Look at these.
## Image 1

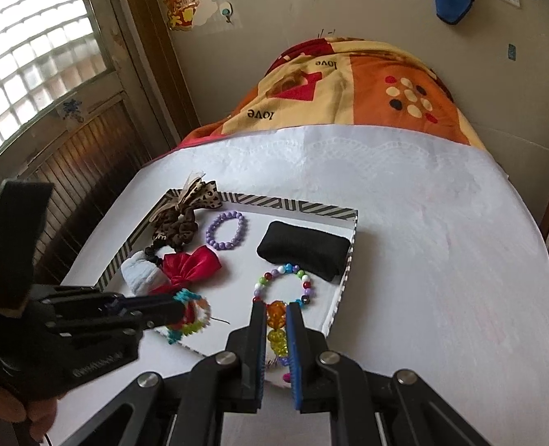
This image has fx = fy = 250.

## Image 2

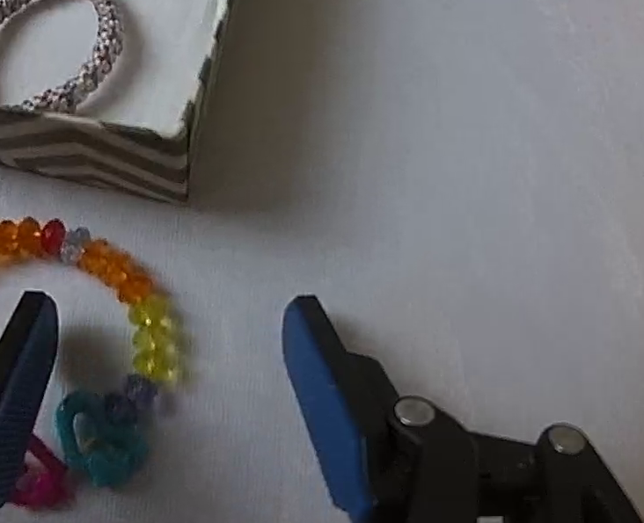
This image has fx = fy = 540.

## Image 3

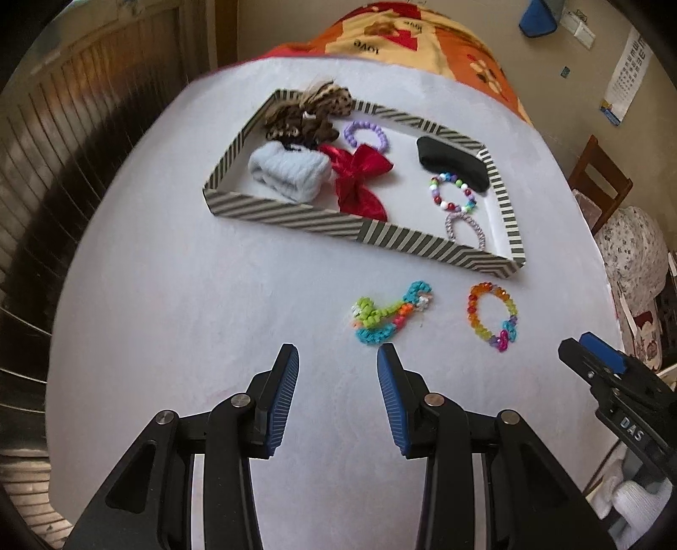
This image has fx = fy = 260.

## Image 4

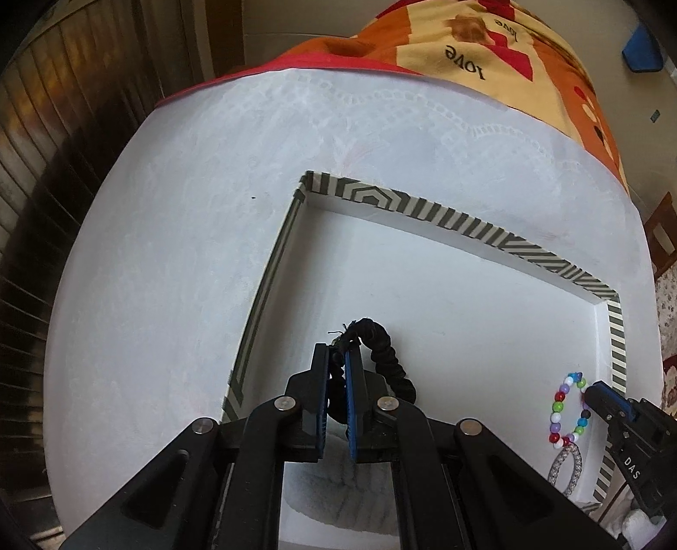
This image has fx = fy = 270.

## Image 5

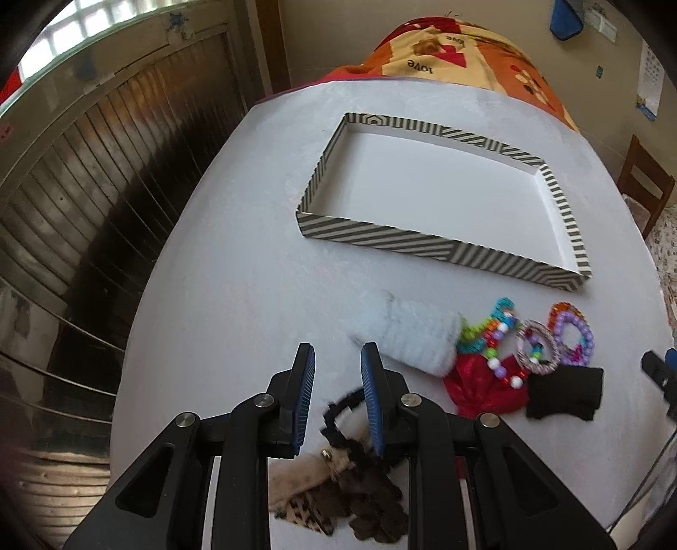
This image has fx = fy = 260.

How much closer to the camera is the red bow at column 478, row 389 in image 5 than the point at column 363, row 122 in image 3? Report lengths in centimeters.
15.8 cm

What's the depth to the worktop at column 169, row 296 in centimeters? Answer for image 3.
19.0 cm

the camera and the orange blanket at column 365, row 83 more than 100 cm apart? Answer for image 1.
Nope

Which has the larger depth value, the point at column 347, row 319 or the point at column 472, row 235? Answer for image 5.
The point at column 472, row 235

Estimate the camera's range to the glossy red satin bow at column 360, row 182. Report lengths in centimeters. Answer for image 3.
25.3 cm

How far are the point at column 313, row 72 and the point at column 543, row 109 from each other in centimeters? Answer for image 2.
8.4 cm

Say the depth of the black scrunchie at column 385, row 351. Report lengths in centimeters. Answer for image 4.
13.5 cm

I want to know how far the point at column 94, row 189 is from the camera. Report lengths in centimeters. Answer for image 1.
54.1 cm

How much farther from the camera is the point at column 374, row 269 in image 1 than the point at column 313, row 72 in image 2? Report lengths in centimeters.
12.6 cm

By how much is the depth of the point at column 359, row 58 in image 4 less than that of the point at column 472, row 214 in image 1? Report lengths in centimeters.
11.2 cm

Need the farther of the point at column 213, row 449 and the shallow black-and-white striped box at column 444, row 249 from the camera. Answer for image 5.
The shallow black-and-white striped box at column 444, row 249

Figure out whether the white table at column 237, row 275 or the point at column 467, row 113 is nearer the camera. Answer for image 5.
The white table at column 237, row 275

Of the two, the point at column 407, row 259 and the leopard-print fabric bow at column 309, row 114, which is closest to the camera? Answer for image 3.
The point at column 407, row 259

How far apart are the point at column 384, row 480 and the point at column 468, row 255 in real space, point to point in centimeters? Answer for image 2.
8.5 cm

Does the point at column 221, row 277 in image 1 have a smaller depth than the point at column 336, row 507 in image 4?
Nope

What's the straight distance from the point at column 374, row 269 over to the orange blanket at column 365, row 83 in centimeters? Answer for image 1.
41.7 cm

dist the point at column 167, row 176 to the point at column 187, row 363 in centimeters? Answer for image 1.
38.2 cm

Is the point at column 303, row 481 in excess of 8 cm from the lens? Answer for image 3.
Yep

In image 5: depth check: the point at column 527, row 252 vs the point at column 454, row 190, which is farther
The point at column 454, row 190

